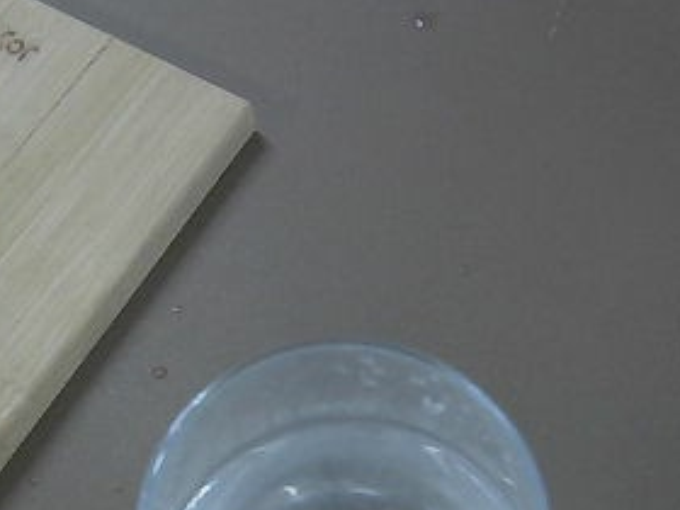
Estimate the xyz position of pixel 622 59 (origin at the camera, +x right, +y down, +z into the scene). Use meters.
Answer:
(0.113, -0.078, 0.458)

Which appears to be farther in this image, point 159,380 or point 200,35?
point 200,35

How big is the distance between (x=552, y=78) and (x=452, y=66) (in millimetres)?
40

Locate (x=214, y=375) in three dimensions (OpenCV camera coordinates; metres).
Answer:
(-0.044, 0.042, 0.393)

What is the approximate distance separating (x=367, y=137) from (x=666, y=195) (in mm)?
115

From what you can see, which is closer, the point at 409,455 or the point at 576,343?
the point at 409,455

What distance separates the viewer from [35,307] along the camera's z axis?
0.391 m

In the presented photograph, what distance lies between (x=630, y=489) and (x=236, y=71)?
22.3cm

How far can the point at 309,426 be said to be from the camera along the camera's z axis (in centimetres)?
19.4

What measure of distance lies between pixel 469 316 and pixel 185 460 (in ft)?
0.757

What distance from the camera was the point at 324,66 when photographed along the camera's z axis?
1.507 feet

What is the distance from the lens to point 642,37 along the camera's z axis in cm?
46.3

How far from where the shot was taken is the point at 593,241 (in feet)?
1.365

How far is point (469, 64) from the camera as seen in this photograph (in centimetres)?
45.8

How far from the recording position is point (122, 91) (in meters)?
0.435

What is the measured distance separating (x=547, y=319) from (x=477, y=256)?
0.116ft

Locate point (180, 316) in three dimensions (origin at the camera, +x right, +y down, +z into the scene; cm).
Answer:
(-5.7, 2.2, 40.5)

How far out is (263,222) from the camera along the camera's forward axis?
1.390 feet

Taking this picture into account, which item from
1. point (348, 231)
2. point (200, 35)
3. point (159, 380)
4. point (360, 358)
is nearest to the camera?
point (360, 358)

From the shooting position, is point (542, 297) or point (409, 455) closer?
point (409, 455)

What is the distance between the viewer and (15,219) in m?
0.408

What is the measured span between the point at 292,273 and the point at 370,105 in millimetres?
80

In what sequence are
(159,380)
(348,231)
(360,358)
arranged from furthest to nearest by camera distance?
1. (348,231)
2. (159,380)
3. (360,358)
